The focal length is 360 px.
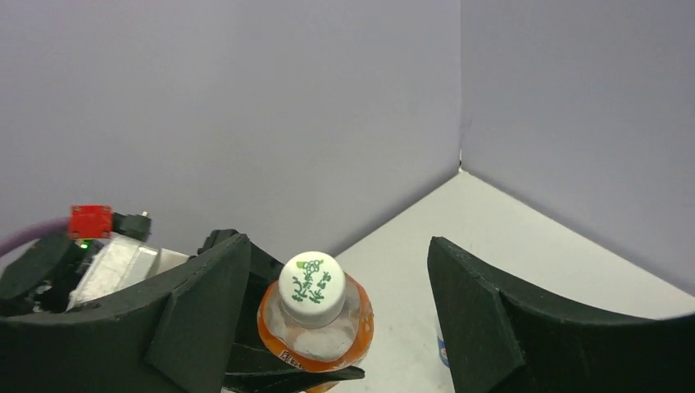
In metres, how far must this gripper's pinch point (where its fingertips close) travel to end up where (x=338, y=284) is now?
0.024

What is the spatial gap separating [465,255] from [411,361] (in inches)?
23.91

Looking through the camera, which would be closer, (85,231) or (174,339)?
(174,339)

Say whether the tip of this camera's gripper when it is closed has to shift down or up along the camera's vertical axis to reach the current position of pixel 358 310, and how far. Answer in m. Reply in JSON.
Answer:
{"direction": "down", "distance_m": 0.043}

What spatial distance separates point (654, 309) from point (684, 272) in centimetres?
8.7

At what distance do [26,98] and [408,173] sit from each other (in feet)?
2.353

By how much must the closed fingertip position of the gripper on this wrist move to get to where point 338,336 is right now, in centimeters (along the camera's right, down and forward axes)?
(0.0, 5.3, 3.1)

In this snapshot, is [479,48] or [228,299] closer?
[228,299]

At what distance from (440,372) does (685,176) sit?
1.667ft

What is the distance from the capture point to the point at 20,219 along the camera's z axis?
1.542 feet

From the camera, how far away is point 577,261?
2.391 feet

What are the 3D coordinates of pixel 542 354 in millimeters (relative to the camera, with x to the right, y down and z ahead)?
(36, 29, 64)

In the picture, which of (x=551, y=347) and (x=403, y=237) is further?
(x=403, y=237)

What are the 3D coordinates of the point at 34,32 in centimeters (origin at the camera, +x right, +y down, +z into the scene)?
(-34.7, -18.3, 39.3)

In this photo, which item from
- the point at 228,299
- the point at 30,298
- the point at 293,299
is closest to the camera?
the point at 228,299

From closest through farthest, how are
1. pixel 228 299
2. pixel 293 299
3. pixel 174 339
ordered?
pixel 174 339 < pixel 228 299 < pixel 293 299

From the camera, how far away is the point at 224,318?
0.393 ft

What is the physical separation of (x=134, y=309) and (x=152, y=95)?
499mm

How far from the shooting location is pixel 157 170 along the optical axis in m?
0.538

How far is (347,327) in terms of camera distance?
0.183 metres

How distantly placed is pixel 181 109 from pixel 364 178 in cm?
41.4

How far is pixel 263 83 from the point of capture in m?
0.569

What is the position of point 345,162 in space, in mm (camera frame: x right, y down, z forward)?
(1, -71, 750)

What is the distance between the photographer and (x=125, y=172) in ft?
1.687

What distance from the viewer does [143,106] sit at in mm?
487

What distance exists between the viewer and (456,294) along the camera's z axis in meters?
0.113

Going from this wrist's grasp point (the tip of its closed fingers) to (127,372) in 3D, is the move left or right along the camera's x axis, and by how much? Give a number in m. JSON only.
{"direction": "left", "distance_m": 0.038}
